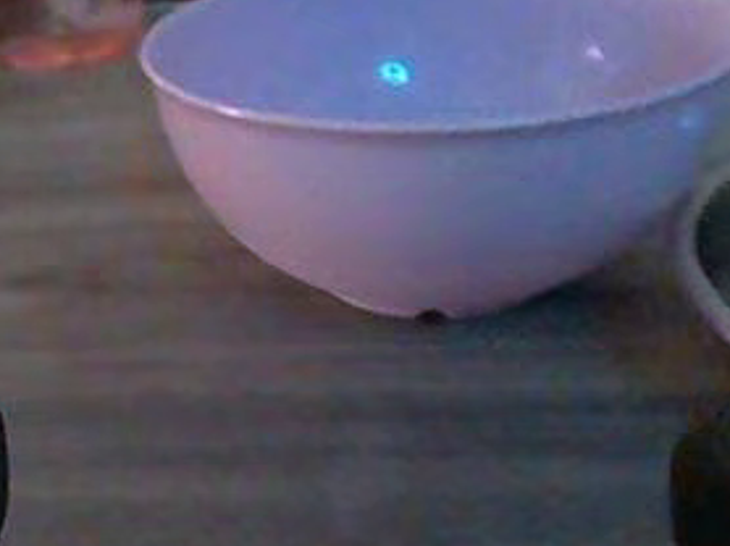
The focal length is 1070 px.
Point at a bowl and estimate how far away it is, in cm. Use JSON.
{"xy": [376, 143], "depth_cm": 20.4}
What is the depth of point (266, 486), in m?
0.228
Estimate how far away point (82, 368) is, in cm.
27.2
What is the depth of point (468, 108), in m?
0.311
